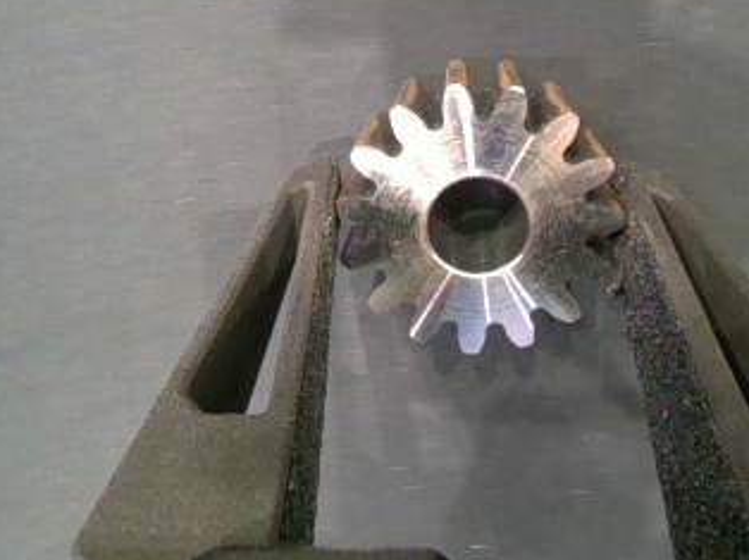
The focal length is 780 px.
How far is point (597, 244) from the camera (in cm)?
12.2
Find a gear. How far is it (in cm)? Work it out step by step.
Location: (468, 163)
Edges: (415, 340), (528, 101)
Size in pixels = √((528 − 415)² + (340 − 101)²) = 264 px
Real size ≈ 4.2 cm
Distance = focal length × real size ÷ size in pixels = 780 × 4.2 ÷ 264 = 12.4 cm
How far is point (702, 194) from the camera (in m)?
0.136
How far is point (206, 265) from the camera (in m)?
0.147
